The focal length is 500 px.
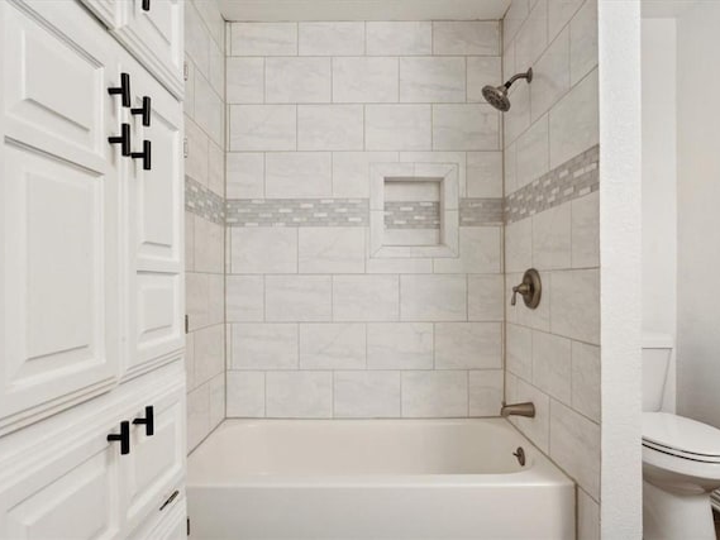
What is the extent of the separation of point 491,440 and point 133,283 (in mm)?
1925

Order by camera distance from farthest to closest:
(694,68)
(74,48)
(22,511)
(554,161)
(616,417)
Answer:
(694,68) → (554,161) → (616,417) → (74,48) → (22,511)

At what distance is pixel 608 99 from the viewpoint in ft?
4.87

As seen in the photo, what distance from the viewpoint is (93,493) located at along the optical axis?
77cm

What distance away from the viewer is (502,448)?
2.24m

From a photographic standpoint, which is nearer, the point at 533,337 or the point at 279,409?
the point at 533,337

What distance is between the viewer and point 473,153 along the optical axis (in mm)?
2460

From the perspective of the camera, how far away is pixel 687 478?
1811mm

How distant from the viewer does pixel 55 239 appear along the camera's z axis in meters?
0.67

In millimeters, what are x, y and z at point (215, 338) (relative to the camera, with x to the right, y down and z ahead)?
(-659, 313, 2298)

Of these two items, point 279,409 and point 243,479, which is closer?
point 243,479

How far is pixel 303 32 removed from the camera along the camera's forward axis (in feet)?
8.09

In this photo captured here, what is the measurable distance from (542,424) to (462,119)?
146 centimetres

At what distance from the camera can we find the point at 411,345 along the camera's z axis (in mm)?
2470

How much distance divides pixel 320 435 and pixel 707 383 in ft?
6.52

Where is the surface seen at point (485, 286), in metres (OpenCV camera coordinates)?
(0.62, 0.08, 2.46)

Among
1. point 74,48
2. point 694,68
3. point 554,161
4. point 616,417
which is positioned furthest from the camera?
point 694,68

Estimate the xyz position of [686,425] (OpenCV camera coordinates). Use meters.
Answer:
(1.37, 0.65, 2.08)

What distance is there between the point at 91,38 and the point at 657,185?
2832 millimetres

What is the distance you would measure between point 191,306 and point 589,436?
1.48 meters

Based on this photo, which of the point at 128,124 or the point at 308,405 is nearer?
the point at 128,124

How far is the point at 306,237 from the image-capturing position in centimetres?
247

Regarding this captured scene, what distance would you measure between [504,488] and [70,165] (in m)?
1.53
